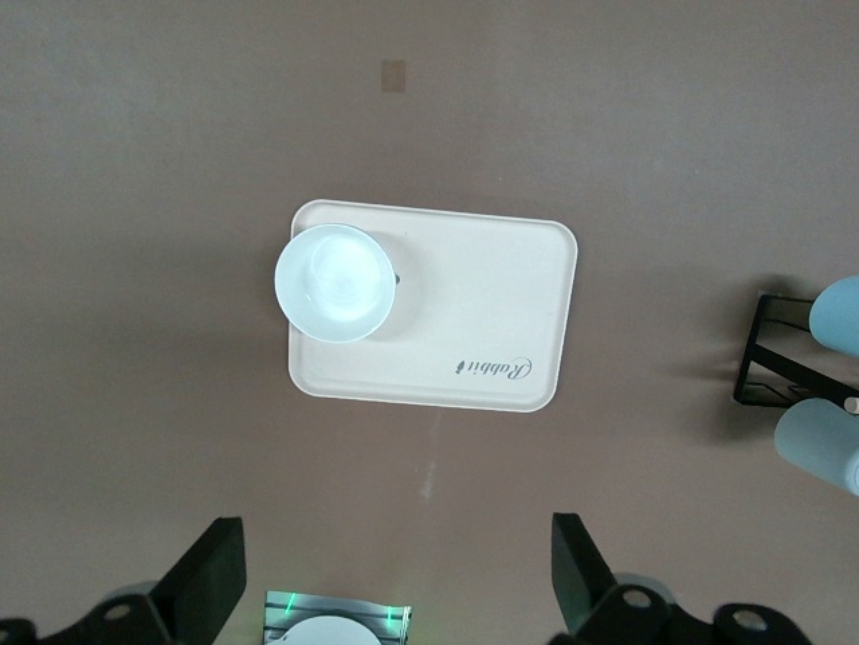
Query: Sideways, where's the white bowl-like cup near (336, 278) compared to the fingertips? (Unit: millimeters) Positive means right.
Result: -94
Query: Sideways, where's the white tray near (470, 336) compared to the fingertips? (Unit: millimeters) Positive means right.
Result: 51
Query: Looking at this photo, what's the depth of the white bowl-like cup near (336, 278)? (Unit: millimeters)
Result: 553
Query: On the wrist camera, does the arm need to shift up or down to be pointed dead at the white tray?
Result: up
